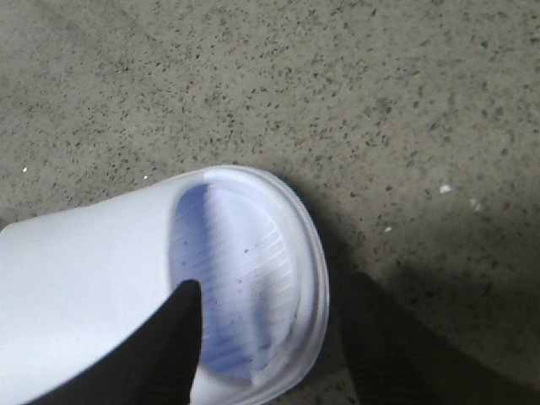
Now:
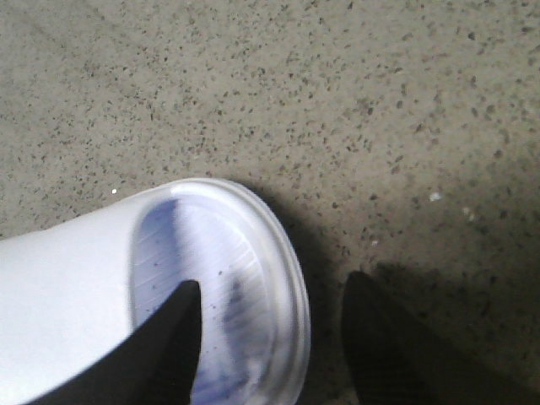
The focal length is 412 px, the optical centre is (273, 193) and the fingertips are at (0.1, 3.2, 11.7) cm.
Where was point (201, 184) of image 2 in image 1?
[232, 170]
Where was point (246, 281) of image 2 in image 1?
[270, 258]
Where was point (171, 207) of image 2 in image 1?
[203, 190]
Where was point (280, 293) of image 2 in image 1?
[304, 269]
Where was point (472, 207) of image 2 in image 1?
[479, 198]
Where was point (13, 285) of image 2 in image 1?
[61, 252]
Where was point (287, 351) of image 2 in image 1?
[308, 318]
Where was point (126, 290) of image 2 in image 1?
[166, 259]
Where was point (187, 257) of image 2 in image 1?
[216, 237]
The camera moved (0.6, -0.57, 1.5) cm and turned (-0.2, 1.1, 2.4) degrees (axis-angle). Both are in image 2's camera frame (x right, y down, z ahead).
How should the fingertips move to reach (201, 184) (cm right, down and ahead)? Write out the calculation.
Match in image 1: (232, 170)
Lens distortion: small
Corrected for the turn = (232, 170) rotated by (0.2, -1.1, -2.4) degrees = (223, 170)
Parallax in x = 223 - 201 = 22 px
Pixels from centre = 223 - 273 = -50 px
Depth = (focal length * move right - pixels from centre * move ahead) / parallax = (412 * 0.6 - (-50) * 1.5) / 22 = (247.2 - (-75)) / 22 = 322.2 / 22 = 14.6 cm
Right of the camera = (x - centre x) * depth / focal length = (201 - 273) * 14.6 / 412 = -2.6 cm
Down from the camera = (y - centre y) * depth / focal length = (184 - 193) * 14.6 / 412 = -0.3 cm
From the fingertips = (right, down, depth) - fingertips = (-2.6, -0.3, 14.6) - (0.1, 3.2, 11.7) = (-2.7, -3.5, 2.9) cm
Between the fingers? no
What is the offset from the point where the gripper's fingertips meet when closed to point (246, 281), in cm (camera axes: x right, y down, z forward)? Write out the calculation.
Match in image 1: (270, 258)
Lens distortion: small
Corrected for the turn = (270, 258) rotated by (0.2, -1.1, -2.4) degrees = (265, 257)
Parallax in y = 257 - 281 = -24 px
Pixels from centre = 257 - 193 = 64 px
Depth = (focal length * move down - pixels from centre * move ahead) / parallax = (412 * (-0.57) - 64 * 1.5) / (-24) = (-234.84 - 96) / (-24) = -330.84 / (-24) = 13.8 cm
Right of the camera = (x - centre x) * depth / focal length = (246 - 273) * 13.8 / 412 = -0.9 cm
Down from the camera = (y - centre y) * depth / focal length = (281 - 193) * 13.8 / 412 = 2.9 cm
From the fingertips = (right, down, depth) - fingertips = (-0.9, 2.9, 13.8) - (0.1, 3.2, 11.7) = (-1.0, -0.3, 2.1) cm
Between the fingers? no
